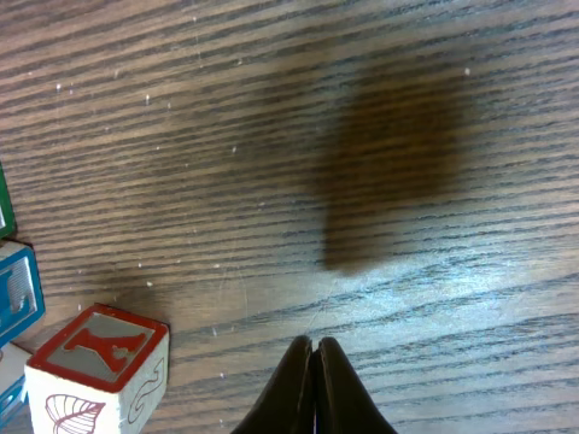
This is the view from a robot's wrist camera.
Prompt: What is the distance between the camera and pixel column 182, row 199 (cm)?
Response: Its depth is about 12 cm.

Prompt: Pixel column 491, row 365 is how far from the camera (cm)?
Response: Its depth is about 11 cm.

Prompt: the depth at pixel column 193, row 264 (cm)?
Response: About 12 cm from the camera.

Prompt: I want to know how far pixel column 442, row 398 is from the camera. Answer in cm.
Response: I'd estimate 12 cm.

Prompt: Find the depth of pixel column 408, row 297. Answer in cm.
Response: That's 11 cm.

Prompt: Depth of pixel column 448, row 164 from the viewer (cm)?
Response: Approximately 9 cm.

Prompt: please estimate depth for pixel column 427, row 152
Answer in cm.
Response: 9 cm or so.

